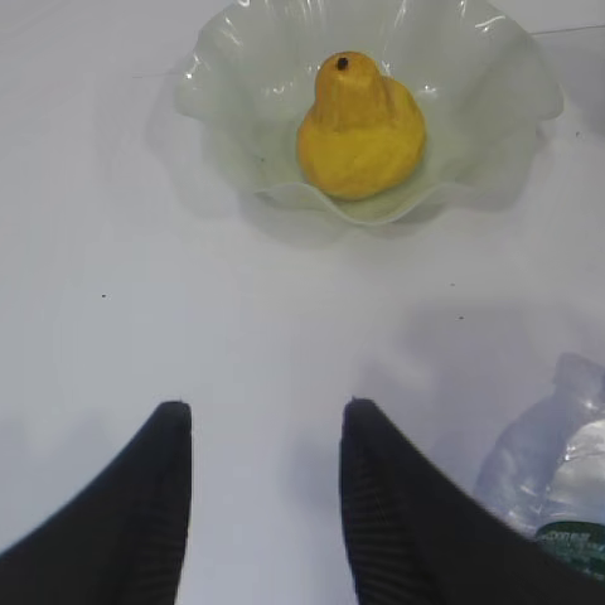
camera range to the wavy pale green plate = 40.5 centimetres.
object width the yellow pear = 6.8 centimetres.
the yellow pear depth estimate = 33.5 centimetres.
line length the yellow pear located at x=361, y=127 to the wavy pale green plate located at x=230, y=64 = 11.7 centimetres.
